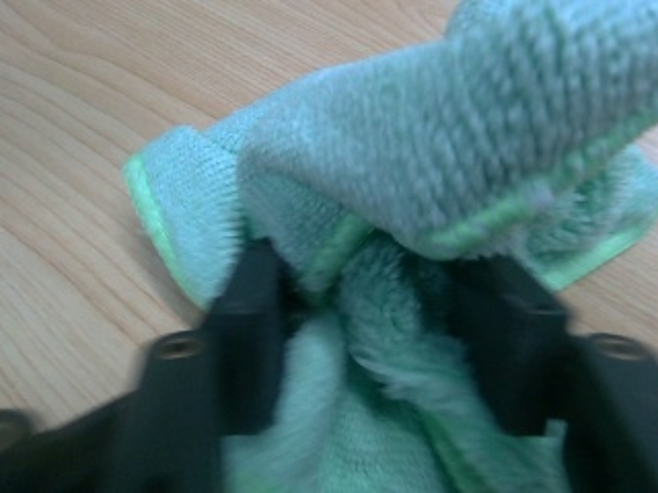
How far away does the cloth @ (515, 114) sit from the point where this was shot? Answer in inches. Close to 2.3 inches.
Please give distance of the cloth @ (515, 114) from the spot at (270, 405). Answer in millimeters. Straight line: 60 millimeters.
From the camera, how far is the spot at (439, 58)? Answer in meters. The spot at (439, 58) sits about 0.064 meters away.
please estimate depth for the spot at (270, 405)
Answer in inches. About 3.0 inches.
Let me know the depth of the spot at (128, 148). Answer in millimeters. Roughly 160 millimeters from the viewpoint.
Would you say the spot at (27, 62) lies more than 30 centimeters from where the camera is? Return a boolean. false
